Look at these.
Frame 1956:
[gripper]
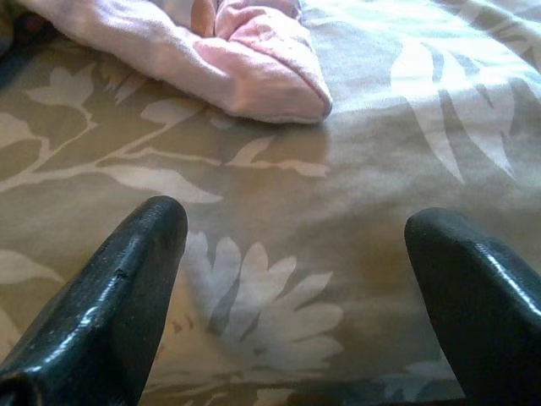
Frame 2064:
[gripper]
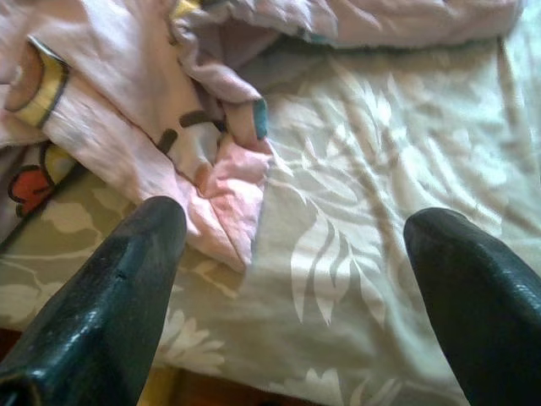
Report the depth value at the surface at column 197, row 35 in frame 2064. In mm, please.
227
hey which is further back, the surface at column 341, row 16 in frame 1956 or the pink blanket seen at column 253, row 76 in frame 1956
surface at column 341, row 16 in frame 1956
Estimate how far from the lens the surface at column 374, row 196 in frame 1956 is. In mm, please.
130
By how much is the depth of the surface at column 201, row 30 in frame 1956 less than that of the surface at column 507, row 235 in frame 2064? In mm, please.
133
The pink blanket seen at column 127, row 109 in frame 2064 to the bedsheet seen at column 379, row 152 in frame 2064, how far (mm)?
212
